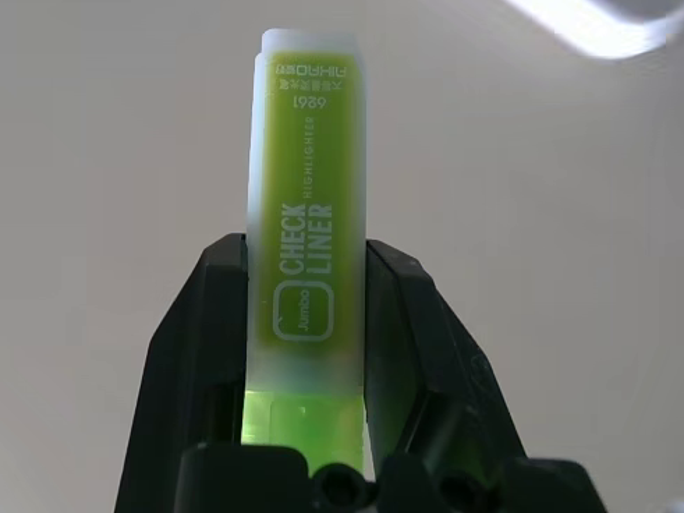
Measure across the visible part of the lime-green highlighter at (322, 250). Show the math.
Physical span ≈ 2.3 cm
Edge pixels: (248, 250), (364, 251)
Apparent span = sqrt((364 - 248)^2 + (251 - 250)^2) = 116 px
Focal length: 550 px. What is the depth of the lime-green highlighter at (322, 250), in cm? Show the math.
Distance from the camera = focal length * physical span / apparent span = 550 * 2.3 / 116 = 10.9 cm
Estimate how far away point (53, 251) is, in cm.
20.8
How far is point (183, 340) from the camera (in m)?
0.086
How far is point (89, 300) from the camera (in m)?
0.201
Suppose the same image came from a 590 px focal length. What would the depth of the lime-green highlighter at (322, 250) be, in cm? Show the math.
Distance from the camera = focal length * physical span / apparent span = 590 * 2.3 / 116 = 11.7 cm
